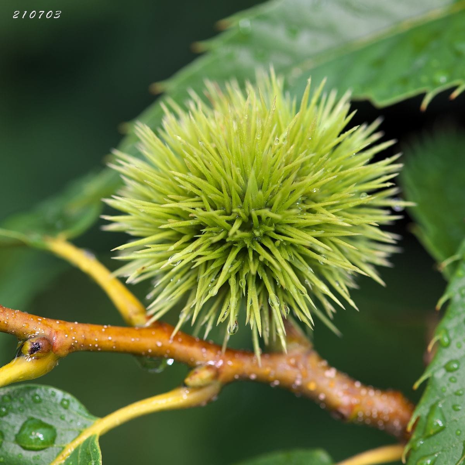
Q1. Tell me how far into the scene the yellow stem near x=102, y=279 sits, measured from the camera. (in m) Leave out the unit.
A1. 0.118

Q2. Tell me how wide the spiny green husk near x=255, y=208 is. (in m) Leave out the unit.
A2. 0.039

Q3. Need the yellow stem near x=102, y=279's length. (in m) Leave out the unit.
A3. 0.019

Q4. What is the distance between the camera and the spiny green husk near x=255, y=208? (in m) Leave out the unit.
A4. 0.106

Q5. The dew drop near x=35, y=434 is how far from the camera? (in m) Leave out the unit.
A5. 0.105

